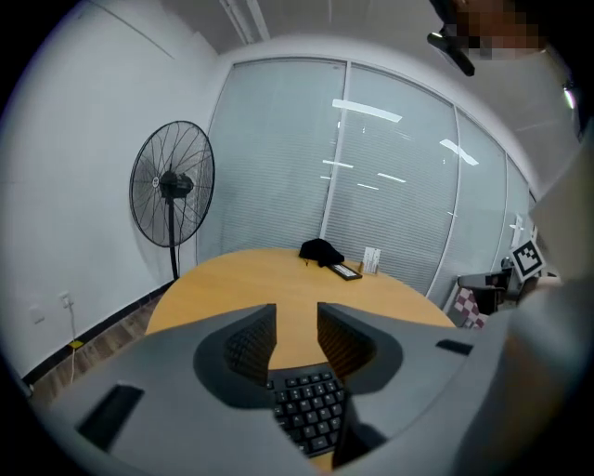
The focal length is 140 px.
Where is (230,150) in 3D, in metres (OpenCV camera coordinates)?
(-0.497, -0.644, 0.889)

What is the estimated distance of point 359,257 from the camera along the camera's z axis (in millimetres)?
944

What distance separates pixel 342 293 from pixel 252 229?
0.759 meters

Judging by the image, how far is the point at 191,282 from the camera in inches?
13.79

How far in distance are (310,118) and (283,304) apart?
1.085 m

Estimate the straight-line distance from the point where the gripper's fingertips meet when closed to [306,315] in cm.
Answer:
27.3

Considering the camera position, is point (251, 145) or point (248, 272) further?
point (251, 145)

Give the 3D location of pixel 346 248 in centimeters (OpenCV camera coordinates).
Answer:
(34.3, 8.4, 94.4)

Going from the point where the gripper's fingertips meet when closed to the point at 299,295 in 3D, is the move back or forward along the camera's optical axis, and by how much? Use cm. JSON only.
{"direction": "forward", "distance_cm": 31.1}

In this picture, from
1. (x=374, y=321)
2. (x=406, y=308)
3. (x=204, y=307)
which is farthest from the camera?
(x=406, y=308)

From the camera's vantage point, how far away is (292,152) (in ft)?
2.796

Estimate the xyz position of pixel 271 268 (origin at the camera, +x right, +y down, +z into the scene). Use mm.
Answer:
(-107, 130, 564)

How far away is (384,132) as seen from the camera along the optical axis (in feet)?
2.437

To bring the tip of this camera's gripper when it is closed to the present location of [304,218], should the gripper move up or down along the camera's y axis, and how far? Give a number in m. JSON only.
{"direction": "up", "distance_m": 0.179}

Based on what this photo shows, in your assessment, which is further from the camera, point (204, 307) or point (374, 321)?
point (204, 307)

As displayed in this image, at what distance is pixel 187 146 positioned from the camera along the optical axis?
22.96 inches

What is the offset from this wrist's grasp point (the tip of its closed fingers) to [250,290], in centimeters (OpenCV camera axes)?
(-15.0, 10.8, 28.3)

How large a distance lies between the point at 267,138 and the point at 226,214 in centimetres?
62.9

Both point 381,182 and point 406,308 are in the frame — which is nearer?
point 406,308

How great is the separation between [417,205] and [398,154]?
38.5 cm

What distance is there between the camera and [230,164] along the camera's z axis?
91.2 centimetres

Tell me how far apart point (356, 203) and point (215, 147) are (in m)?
1.134

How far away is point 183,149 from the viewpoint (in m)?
0.591

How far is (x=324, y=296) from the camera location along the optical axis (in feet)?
1.432

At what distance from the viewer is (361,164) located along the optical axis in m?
0.817

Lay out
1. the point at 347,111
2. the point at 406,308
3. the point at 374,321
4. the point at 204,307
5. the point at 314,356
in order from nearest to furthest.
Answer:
the point at 374,321, the point at 314,356, the point at 204,307, the point at 406,308, the point at 347,111

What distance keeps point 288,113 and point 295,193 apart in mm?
585
